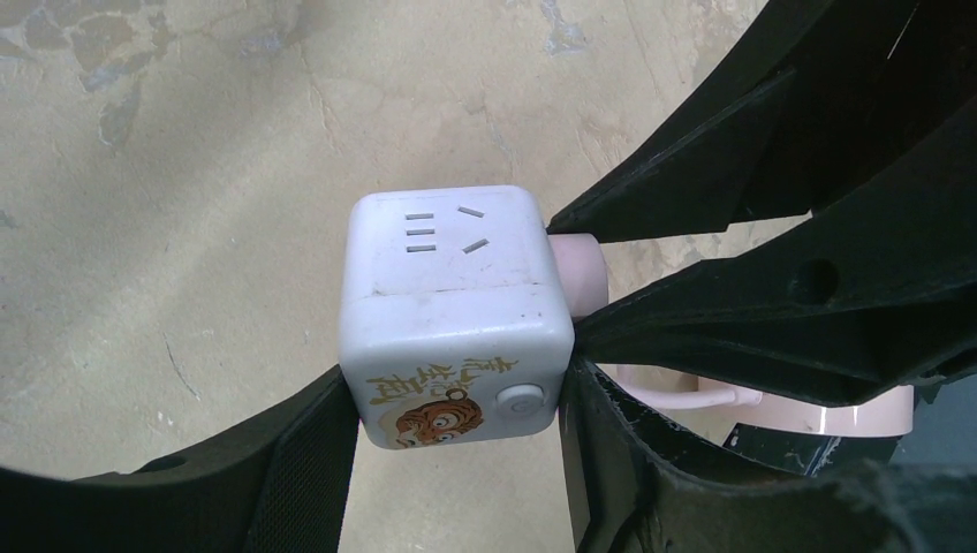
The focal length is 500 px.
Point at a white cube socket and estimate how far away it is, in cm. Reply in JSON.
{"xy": [456, 327], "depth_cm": 11.3}
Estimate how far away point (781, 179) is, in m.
0.132
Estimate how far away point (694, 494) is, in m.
0.063
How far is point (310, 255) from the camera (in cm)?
25.2
